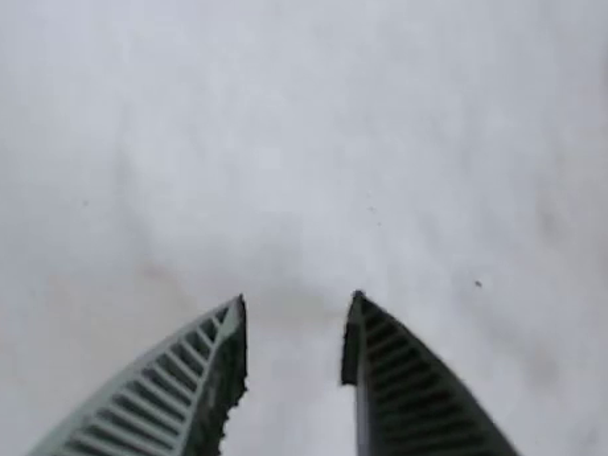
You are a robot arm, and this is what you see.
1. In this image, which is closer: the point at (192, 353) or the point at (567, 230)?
The point at (192, 353)
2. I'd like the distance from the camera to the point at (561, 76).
Approx. 13.7 centimetres
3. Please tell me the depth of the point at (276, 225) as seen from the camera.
Approx. 14.2 centimetres
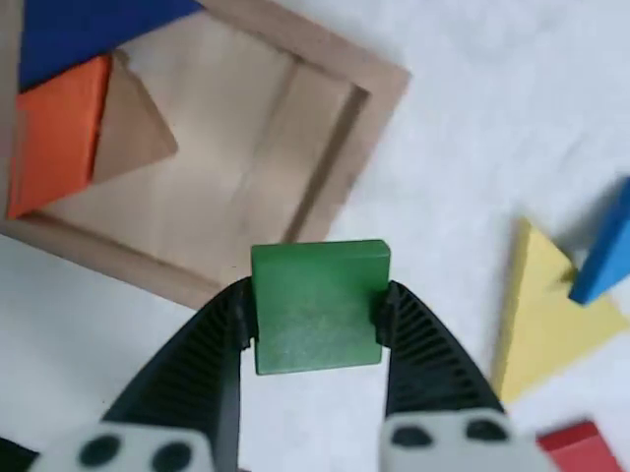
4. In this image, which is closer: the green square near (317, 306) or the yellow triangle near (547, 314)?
The green square
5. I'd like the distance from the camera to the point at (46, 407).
Approx. 23.1 centimetres
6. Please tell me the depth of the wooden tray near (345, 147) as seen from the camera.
Approx. 15.4 centimetres
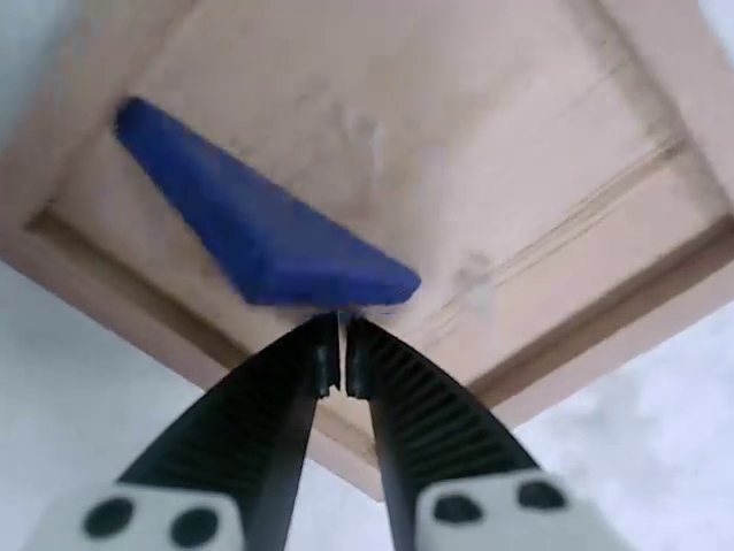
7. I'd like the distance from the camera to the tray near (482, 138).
Approx. 10.9 centimetres
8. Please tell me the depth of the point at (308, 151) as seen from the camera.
Approx. 11.2 centimetres
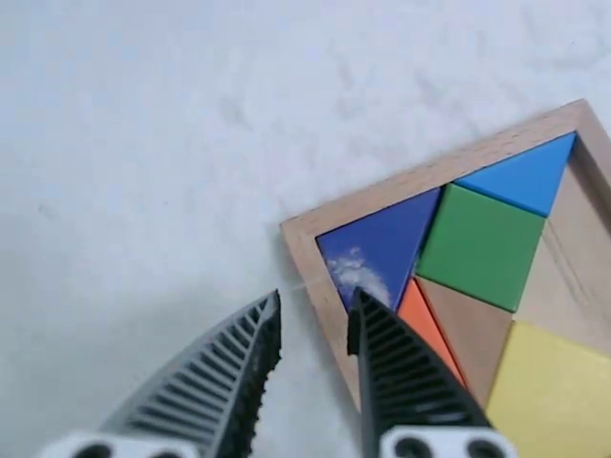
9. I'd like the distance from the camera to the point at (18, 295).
Approx. 15.7 centimetres
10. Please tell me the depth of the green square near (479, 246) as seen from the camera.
Approx. 14.8 centimetres
